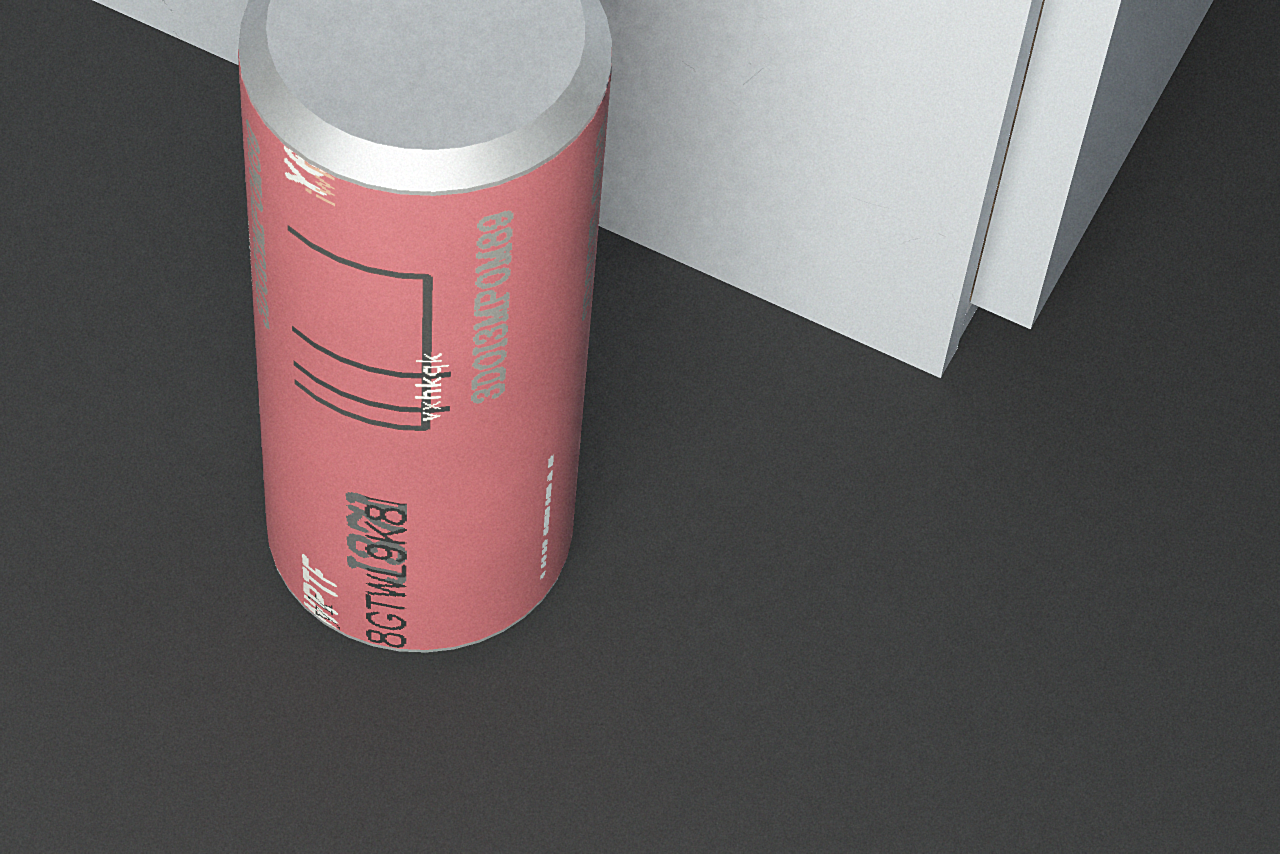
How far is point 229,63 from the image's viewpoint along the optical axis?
2.061 feet

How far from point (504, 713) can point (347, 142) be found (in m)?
0.14

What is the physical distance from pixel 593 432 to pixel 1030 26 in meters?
0.12

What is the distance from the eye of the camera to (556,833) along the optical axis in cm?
54.0

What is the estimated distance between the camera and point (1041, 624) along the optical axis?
0.57 metres

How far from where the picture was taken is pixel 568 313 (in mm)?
493

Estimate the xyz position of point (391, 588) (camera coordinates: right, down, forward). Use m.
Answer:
(-0.041, 0.027, 0.536)

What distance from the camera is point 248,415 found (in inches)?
22.95

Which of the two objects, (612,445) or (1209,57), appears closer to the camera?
(612,445)

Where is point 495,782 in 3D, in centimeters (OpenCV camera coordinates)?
(-2.4, 5.9, 54.5)

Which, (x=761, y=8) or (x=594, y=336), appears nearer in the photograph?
(x=761, y=8)

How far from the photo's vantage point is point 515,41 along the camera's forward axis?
1.509 ft

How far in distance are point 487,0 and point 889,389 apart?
0.16 metres

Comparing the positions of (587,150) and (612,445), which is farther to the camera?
(612,445)

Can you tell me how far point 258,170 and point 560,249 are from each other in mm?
45

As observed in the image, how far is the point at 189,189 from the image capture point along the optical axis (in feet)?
2.00

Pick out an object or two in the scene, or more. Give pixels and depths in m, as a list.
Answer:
- can (422, 300): 0.470 m

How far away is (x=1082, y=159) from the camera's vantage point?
21.98 inches
